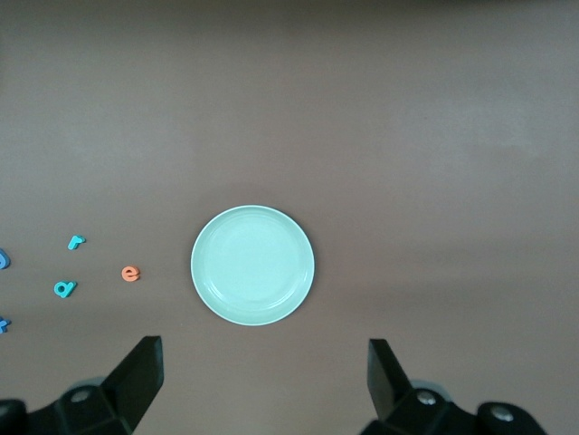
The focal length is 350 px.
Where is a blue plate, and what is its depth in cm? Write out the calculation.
Position in the image: (251, 257)
Opposite edges: (191, 265), (313, 265)
Size in the image = 313 − 191 = 122 px
Physical size ≈ 19.7 cm
Distance = focal length × physical size / size in the image = 350 × 19.7 / 122 = 56.5 cm
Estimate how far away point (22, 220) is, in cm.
57.2
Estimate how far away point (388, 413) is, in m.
0.12
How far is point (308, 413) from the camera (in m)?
0.62
